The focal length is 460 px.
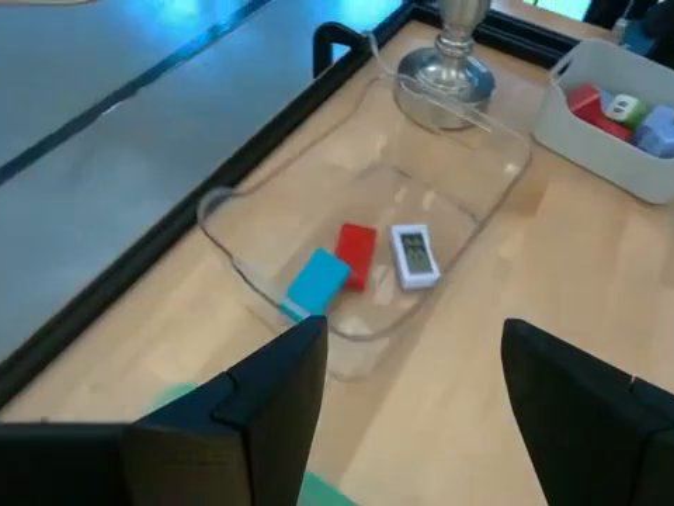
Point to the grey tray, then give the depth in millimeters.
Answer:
(591,148), 500 millimeters

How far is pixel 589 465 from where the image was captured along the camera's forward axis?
6.7cm

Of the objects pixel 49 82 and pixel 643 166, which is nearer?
pixel 643 166

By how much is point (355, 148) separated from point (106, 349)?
0.33m

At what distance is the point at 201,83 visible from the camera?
1.97m

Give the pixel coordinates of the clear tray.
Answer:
(480, 183)

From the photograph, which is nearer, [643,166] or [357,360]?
[357,360]

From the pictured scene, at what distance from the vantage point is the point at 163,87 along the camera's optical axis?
6.390 feet

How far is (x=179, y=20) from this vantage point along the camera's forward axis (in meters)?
2.25

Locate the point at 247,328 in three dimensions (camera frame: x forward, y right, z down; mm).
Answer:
(396, -75, 65)

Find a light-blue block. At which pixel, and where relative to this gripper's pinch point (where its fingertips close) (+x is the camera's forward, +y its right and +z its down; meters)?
[318,281], offset (0.284, -0.034, 0.005)

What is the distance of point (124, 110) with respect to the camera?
1852 millimetres

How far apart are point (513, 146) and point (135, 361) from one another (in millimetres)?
468

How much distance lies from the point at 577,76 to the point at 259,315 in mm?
505

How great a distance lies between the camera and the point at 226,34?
2.20 metres

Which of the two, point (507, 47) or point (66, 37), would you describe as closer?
point (507, 47)

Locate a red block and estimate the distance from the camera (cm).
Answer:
[355, 253], 41.9 cm

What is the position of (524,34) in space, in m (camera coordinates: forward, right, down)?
(0.672, 0.286, -0.333)

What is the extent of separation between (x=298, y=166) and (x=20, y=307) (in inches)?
47.74

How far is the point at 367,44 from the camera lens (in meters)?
0.61

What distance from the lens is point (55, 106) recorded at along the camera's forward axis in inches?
72.80
